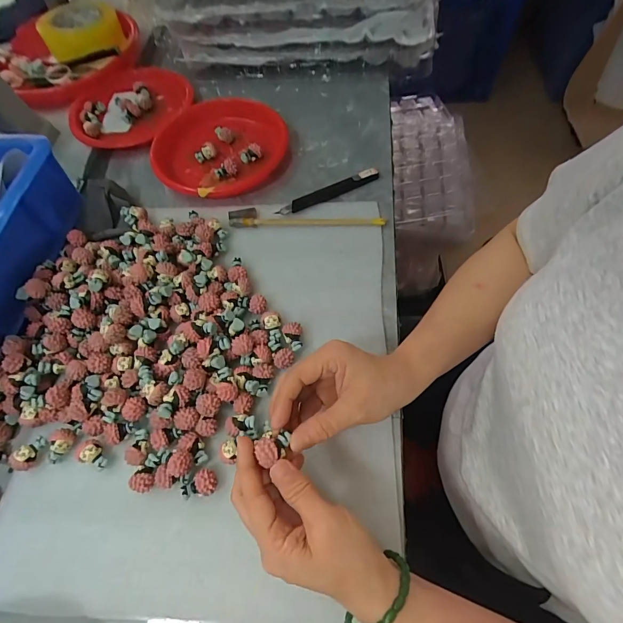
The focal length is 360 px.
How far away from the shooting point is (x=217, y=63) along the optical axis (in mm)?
562

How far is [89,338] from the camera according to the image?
355mm

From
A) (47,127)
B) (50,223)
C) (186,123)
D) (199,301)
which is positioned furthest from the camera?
(47,127)

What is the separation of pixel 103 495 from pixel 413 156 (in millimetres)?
900

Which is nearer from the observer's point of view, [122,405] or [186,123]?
[122,405]

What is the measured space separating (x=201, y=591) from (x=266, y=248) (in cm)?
31.7

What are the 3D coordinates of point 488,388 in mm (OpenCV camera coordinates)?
(157, 68, 322)

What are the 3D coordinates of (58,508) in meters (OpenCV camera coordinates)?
(-0.213, 0.166, 0.307)

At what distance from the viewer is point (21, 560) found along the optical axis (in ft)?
0.95

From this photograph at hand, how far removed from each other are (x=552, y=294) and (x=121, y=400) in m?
0.35

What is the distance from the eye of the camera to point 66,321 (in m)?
0.36

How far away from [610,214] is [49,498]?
47.0 cm

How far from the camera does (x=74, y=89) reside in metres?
0.58

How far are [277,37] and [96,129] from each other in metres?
0.30

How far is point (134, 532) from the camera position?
294mm

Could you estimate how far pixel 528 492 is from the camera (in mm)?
242

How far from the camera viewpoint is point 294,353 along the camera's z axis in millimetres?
345

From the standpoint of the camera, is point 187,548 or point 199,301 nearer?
point 187,548

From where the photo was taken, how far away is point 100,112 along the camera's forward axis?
55.7cm

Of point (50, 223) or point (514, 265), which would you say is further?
point (50, 223)

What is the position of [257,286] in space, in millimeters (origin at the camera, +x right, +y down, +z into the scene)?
(-58, -26, 387)

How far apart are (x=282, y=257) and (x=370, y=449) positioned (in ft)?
0.72

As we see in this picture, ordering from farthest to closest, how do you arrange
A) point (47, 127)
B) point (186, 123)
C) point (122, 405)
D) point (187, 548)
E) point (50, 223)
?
1. point (47, 127)
2. point (186, 123)
3. point (50, 223)
4. point (122, 405)
5. point (187, 548)
